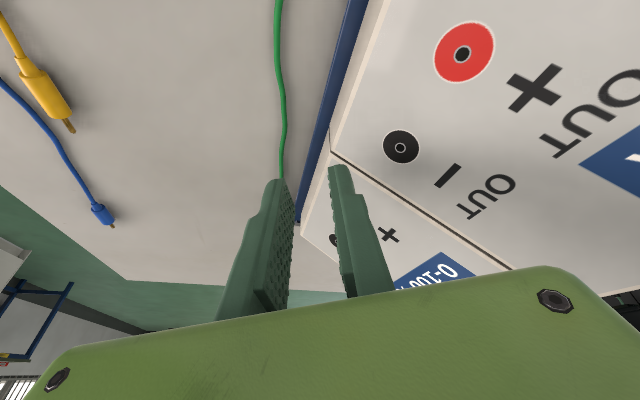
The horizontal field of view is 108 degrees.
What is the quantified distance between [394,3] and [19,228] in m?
3.077

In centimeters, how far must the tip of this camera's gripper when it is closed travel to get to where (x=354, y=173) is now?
3.8

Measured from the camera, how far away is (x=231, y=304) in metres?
0.068

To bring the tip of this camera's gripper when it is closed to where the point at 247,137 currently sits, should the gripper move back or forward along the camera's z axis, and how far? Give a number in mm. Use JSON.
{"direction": "forward", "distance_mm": 57}

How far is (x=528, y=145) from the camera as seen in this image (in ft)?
0.336

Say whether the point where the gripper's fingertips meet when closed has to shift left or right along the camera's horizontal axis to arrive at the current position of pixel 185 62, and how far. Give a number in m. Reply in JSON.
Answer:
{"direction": "left", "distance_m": 0.081}

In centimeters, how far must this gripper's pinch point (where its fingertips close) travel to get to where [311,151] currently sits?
6.8

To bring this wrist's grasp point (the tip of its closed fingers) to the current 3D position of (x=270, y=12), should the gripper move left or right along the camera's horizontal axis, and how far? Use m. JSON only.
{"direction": "left", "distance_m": 0.022}

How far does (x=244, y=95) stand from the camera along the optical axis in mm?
171

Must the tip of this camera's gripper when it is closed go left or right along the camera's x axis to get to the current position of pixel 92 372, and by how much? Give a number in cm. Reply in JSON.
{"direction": "left", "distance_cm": 4.0}

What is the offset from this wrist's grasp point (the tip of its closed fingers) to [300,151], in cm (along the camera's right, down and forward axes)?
(-1.2, -3.0, 7.0)

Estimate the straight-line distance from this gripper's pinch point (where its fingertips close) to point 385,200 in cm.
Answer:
5.9

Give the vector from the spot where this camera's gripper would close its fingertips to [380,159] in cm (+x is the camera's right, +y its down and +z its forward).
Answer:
(4.4, -1.1, 0.4)

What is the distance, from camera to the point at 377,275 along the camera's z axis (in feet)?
0.210

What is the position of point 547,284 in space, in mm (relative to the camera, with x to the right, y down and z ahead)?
(39, 15, 41)

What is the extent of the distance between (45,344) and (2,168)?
17.291 feet

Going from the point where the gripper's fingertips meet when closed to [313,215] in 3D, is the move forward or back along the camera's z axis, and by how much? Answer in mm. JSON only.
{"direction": "forward", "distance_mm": 86}

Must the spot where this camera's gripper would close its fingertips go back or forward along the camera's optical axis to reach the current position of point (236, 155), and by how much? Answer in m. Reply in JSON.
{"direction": "forward", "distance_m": 0.073}

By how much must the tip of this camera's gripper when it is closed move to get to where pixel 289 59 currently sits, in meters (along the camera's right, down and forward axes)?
(-0.014, -0.076, 0.007)

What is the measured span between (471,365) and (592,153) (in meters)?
0.111
